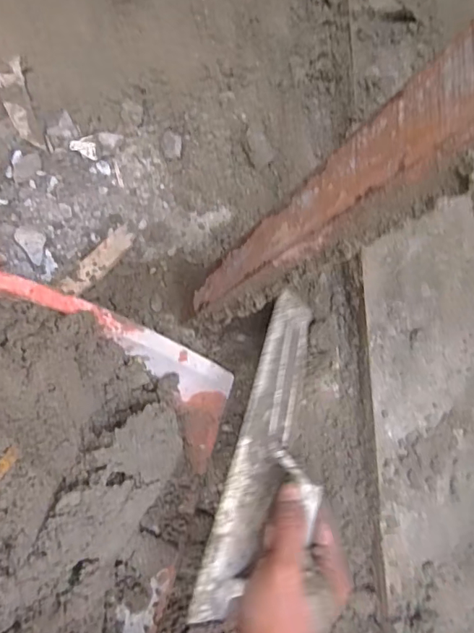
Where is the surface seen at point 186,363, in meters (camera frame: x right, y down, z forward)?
(-0.052, 0.048, 0.501)

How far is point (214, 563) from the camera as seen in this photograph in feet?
1.35

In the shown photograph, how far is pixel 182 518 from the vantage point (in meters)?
0.49

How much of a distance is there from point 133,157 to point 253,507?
407 millimetres

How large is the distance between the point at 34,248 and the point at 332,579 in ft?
1.43

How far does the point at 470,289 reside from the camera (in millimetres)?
538

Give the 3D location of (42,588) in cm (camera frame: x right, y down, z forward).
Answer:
(-16.1, 22.4, 40.7)

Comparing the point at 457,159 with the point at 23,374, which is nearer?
the point at 457,159

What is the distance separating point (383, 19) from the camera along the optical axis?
0.57m

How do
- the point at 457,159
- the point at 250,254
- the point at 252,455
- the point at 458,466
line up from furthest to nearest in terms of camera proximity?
the point at 458,466 → the point at 252,455 → the point at 250,254 → the point at 457,159

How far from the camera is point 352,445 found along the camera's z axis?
51.2 centimetres

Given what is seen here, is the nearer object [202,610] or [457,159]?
[457,159]

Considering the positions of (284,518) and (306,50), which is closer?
(284,518)

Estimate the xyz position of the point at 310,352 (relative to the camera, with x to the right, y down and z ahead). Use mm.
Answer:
(79, 38, 523)

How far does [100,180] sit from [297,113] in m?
0.25

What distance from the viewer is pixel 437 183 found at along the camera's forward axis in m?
0.23

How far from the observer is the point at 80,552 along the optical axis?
41.2 cm

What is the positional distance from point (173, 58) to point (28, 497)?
50.5 centimetres

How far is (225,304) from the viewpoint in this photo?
444mm

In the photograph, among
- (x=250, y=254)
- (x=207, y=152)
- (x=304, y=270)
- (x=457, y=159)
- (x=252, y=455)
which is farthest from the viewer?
(x=207, y=152)

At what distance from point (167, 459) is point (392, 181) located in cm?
34.5

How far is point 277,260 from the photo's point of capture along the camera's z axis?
33.8 cm

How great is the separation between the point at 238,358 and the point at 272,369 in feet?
0.24
